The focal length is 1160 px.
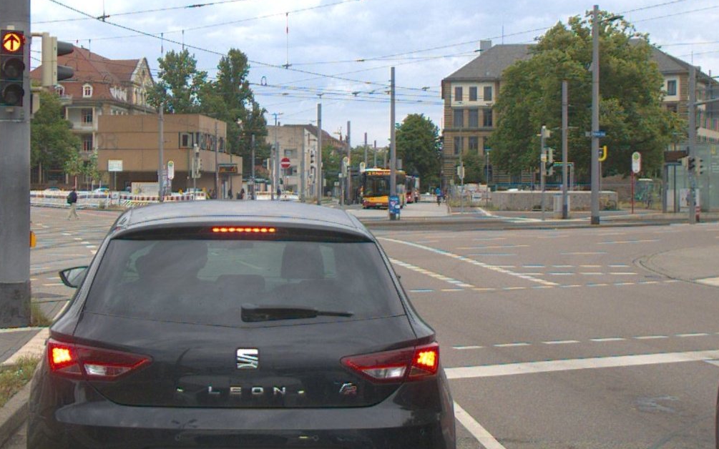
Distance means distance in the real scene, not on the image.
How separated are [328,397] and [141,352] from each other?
698 mm

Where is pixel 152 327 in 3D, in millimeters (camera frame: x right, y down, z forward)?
(-766, 365, 4250)

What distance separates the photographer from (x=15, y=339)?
38.6 feet

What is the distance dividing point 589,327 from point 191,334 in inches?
422

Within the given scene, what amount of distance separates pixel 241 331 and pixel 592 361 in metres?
7.52

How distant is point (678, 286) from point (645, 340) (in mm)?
8995

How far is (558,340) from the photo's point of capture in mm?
12931

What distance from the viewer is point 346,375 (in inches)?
172

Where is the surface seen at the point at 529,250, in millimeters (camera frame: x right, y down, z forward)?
(4492, 655, 31495)

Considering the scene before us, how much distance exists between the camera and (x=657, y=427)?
314 inches

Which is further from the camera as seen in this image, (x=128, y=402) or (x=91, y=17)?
(x=91, y=17)

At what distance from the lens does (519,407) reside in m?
8.70

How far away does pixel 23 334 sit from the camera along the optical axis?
474 inches

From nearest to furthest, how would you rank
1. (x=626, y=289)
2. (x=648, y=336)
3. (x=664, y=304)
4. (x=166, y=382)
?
1. (x=166, y=382)
2. (x=648, y=336)
3. (x=664, y=304)
4. (x=626, y=289)

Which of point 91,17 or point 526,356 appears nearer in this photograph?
point 526,356

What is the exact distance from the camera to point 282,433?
412 cm

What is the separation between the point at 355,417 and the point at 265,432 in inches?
12.8

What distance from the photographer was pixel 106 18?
27440mm

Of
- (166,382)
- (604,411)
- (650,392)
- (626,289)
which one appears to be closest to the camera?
(166,382)

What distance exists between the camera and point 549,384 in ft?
32.1

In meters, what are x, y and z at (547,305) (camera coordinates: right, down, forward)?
(2.71, 1.12, 17.20)

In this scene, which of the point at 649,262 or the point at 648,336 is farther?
the point at 649,262

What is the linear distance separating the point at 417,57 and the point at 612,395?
92.2ft
